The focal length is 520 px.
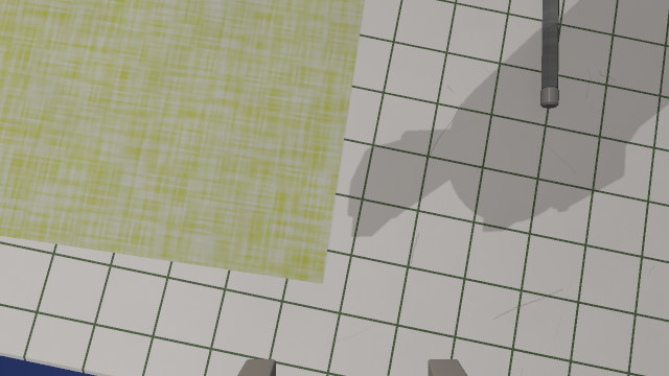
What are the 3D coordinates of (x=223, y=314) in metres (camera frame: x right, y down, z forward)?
(-0.054, 0.062, 0.254)

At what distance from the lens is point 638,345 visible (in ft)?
0.842

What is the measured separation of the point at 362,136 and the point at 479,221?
0.242ft

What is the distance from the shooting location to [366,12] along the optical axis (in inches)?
11.02

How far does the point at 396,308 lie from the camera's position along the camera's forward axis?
257 mm

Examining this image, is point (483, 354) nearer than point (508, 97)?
Yes

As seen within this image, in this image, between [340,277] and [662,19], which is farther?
[662,19]

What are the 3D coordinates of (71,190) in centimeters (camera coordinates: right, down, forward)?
(-13.2, 0.1, 26.1)

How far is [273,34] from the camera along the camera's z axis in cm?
27.6

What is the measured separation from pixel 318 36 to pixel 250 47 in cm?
3.6

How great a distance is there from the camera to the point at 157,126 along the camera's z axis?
26.7 cm

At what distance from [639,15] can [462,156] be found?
12.7 centimetres

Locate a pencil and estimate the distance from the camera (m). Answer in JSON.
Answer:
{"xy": [550, 54], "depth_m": 0.270}

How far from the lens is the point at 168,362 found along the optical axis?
251 millimetres

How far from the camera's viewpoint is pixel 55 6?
276 mm

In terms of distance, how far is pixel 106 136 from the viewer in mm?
266

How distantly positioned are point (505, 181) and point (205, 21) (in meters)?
0.178
